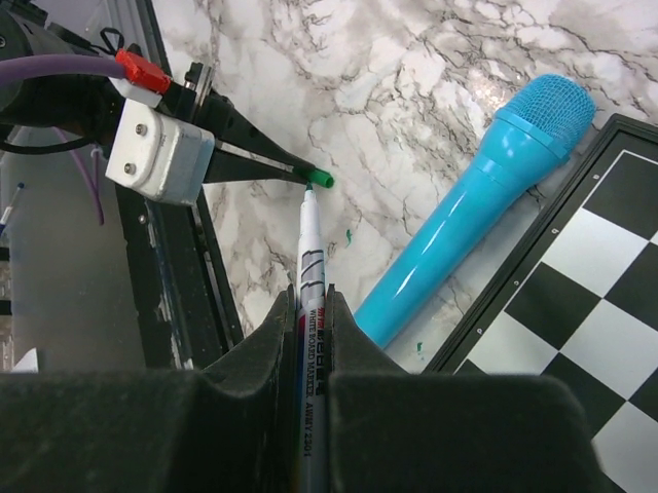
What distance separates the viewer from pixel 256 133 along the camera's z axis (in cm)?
29.2

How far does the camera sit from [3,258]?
78.1 cm

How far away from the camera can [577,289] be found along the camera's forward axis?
0.705ft

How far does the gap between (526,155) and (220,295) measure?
317 mm

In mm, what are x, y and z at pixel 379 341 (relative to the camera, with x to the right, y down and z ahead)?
(33, 63, 275)

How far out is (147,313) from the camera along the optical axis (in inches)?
18.78

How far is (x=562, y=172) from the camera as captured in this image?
0.25m

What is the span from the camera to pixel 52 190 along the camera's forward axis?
0.71 meters

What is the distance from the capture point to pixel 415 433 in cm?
3.5

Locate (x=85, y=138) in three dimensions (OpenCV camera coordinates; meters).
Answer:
(-0.170, -0.077, 0.276)

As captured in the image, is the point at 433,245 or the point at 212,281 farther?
the point at 212,281

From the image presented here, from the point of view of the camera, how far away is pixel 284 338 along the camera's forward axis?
0.10 m

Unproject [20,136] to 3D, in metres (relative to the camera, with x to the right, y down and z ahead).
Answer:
(-0.670, -0.242, 0.857)

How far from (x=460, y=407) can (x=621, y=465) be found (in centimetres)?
22.3

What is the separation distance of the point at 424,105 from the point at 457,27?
0.06 meters

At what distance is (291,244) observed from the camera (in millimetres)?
366

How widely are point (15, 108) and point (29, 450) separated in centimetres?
22.4

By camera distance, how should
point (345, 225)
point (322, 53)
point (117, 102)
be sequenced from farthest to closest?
point (322, 53)
point (345, 225)
point (117, 102)

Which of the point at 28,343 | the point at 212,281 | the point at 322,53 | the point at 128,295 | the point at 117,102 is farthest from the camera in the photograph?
the point at 28,343

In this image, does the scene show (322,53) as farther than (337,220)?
Yes

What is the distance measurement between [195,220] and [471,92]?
0.33m

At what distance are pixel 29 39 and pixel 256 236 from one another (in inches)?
9.21

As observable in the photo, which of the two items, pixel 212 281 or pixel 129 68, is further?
pixel 212 281
